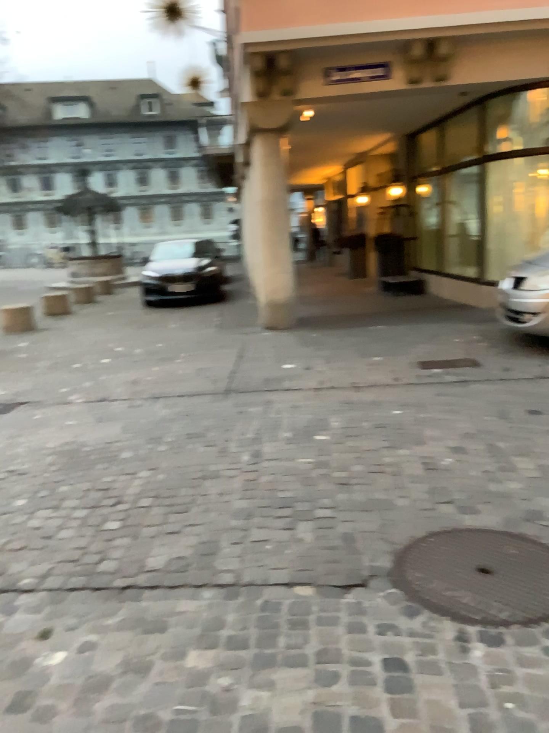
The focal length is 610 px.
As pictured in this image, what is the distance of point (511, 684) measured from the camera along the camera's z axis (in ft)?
6.02

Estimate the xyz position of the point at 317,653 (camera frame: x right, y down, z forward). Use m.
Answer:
(0.15, 0.97, 2.01)

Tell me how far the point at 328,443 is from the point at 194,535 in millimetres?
1270

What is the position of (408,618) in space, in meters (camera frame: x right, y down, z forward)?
(0.48, 0.92, 2.16)

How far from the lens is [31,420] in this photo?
15.6 ft

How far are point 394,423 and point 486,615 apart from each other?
2.04m

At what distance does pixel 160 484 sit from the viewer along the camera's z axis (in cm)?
345

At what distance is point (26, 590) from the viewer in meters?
2.53

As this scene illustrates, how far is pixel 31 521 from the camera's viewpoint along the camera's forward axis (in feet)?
10.2

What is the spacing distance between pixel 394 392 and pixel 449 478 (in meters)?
1.67

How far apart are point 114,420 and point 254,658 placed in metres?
2.91

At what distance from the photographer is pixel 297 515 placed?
2.98 m

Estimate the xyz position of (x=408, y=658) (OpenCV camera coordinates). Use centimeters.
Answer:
(43, 96, 196)

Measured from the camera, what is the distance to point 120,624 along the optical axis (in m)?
2.24

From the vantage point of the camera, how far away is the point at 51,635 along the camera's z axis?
220 centimetres

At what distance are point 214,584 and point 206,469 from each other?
118 cm

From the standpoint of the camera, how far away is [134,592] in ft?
8.00

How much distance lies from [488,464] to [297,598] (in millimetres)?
1563
